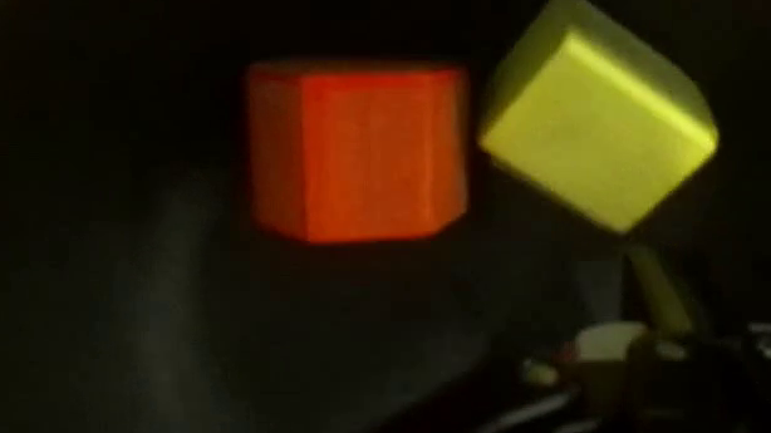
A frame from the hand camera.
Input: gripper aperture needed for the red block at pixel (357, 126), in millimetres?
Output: 36mm.
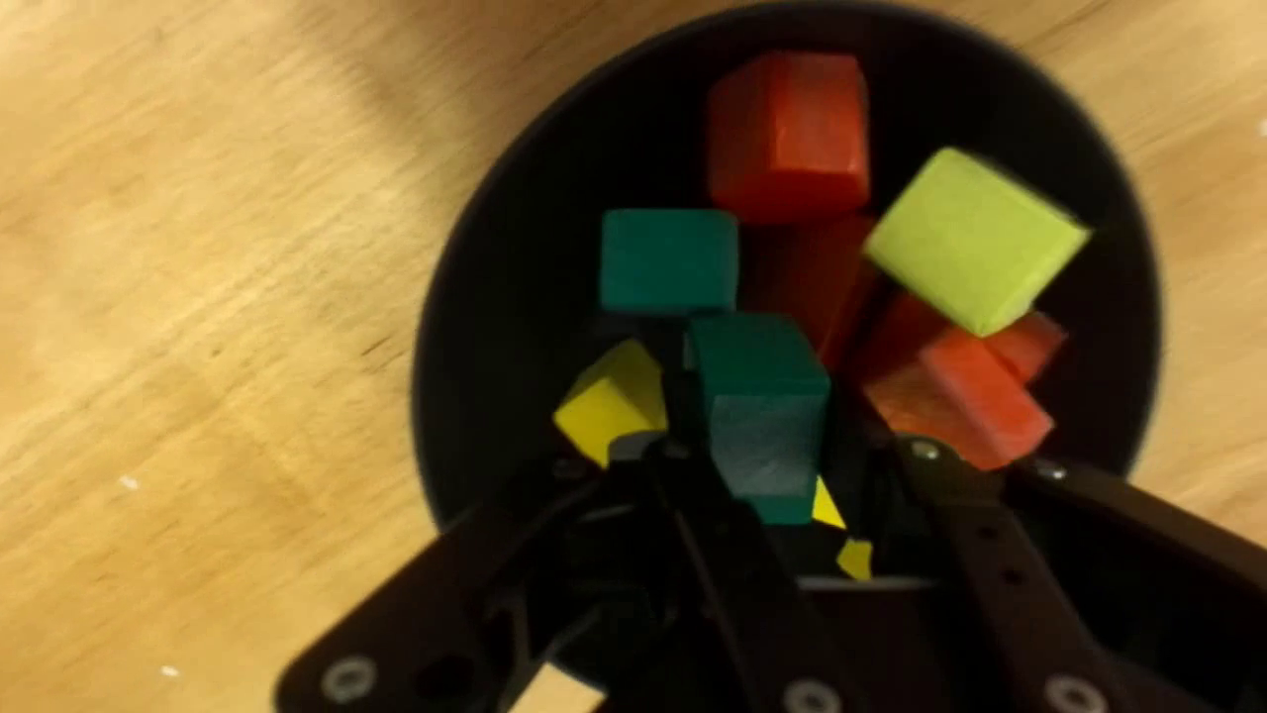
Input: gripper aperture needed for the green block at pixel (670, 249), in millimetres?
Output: 33mm.
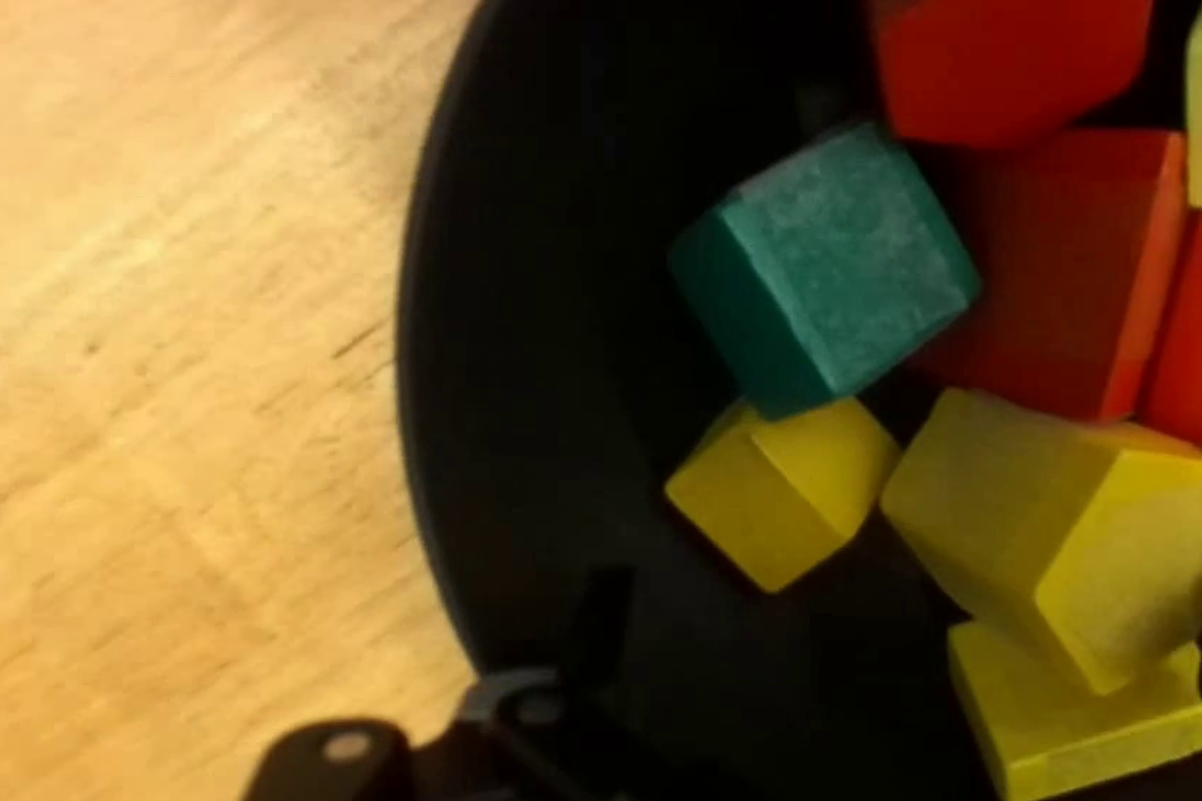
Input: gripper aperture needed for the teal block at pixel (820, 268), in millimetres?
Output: 39mm.
